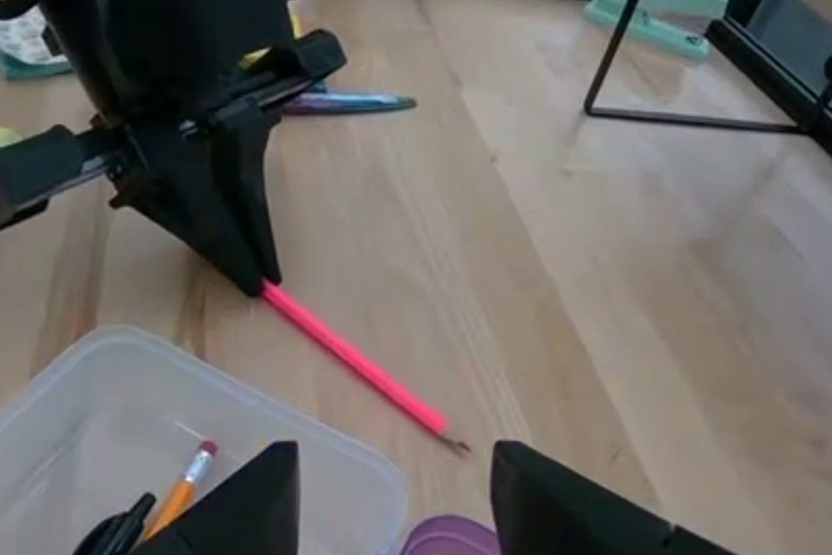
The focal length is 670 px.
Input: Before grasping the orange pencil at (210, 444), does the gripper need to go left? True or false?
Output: True.
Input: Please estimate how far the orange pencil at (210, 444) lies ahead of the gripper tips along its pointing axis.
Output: 129 millimetres.
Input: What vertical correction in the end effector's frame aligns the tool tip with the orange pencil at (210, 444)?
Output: Down by 66 millimetres.
